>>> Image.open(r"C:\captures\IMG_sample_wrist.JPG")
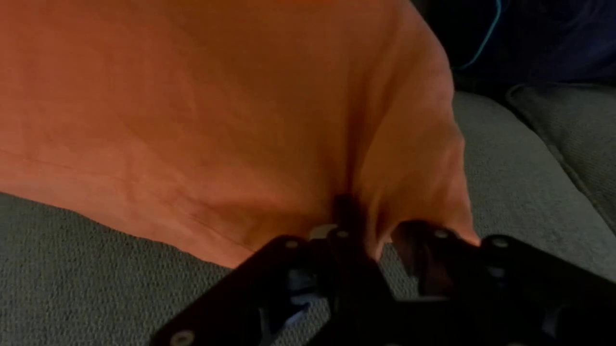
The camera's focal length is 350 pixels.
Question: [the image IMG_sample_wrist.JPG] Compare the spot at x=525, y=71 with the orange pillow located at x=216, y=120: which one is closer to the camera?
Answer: orange pillow located at x=216, y=120

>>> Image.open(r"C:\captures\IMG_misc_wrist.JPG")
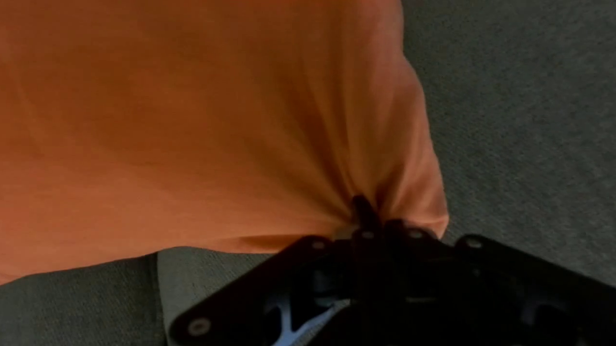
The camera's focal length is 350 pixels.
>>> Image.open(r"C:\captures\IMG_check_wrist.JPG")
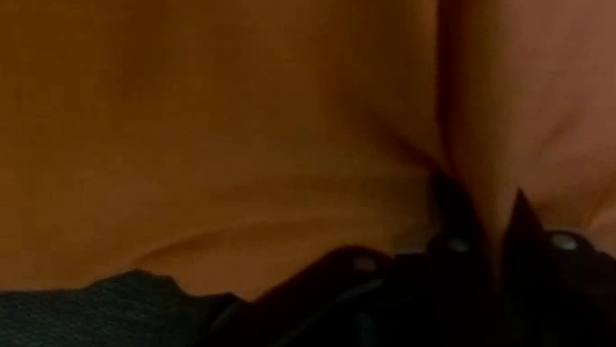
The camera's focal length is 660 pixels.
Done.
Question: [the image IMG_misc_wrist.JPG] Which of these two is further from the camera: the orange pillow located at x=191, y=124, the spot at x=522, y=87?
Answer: spot at x=522, y=87

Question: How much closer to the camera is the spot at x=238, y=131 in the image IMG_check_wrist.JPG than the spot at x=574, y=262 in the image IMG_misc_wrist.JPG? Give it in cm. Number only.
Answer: 3.5

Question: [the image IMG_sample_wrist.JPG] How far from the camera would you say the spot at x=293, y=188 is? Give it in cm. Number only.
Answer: 15.8

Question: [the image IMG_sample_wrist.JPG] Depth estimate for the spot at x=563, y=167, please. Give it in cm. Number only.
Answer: 41.6

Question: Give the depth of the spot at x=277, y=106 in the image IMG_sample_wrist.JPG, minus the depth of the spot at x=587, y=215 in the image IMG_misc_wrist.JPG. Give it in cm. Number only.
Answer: -4.0

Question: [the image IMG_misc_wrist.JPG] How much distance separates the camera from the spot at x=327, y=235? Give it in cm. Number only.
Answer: 16.8

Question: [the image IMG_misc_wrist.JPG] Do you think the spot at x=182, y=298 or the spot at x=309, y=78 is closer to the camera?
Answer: spot at x=309, y=78

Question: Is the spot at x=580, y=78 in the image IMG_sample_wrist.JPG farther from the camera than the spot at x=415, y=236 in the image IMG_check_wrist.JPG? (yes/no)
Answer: Yes

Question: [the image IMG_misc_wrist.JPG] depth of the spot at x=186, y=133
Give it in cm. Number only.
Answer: 18.8

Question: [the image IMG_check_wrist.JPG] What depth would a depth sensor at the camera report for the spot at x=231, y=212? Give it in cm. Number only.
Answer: 16.9

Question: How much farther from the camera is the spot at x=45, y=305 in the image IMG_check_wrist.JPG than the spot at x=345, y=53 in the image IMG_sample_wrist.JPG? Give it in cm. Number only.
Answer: 17.7

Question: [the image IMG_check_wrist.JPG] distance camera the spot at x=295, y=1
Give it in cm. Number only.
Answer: 14.8

